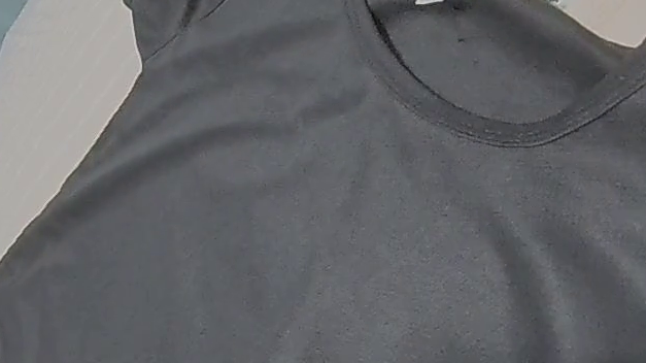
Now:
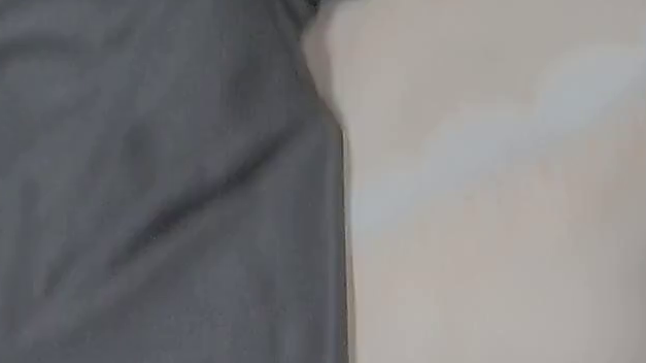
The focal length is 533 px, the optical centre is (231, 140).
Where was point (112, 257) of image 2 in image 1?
[384, 293]
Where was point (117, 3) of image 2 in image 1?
[303, 83]
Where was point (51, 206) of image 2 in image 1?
[296, 268]
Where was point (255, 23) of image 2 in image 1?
[455, 73]
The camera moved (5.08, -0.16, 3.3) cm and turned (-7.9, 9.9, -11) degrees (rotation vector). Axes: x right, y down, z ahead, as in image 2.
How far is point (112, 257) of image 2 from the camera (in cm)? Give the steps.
Same point in image 1: (384, 293)
Lens distortion: small
With the camera's turn undone = (384, 293) rotated by (7.9, -9.9, 11) degrees = (262, 229)
Disparity in x = 262 - 112 = 150 px
Pixels from centre = 262 - 231 = 31 px
Depth = (focal length × move right - pixels from centre × move ahead) / disparity = (533 × 5.08 - 31 × 3.3) / 150 = (2707.64 - 102.3) / 150 = 2605.34 / 150 = 17.4 cm
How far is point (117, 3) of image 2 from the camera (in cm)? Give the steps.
Same point in image 1: (303, 83)
Lens distortion: small
With the camera's turn undone = (303, 83) rotated by (7.9, -9.9, 11) degrees = (228, 15)
Disparity in x = 228 - 117 = 111 px
Pixels from centre = 228 - 231 = -3 px
Depth = (focal length × move right - pixels from centre × move ahead) / disparity = (533 × 5.08 - (-3) × 3.3) / 111 = (2707.64 - (-9.9)) / 111 = 2717.54 / 111 = 24.5 cm
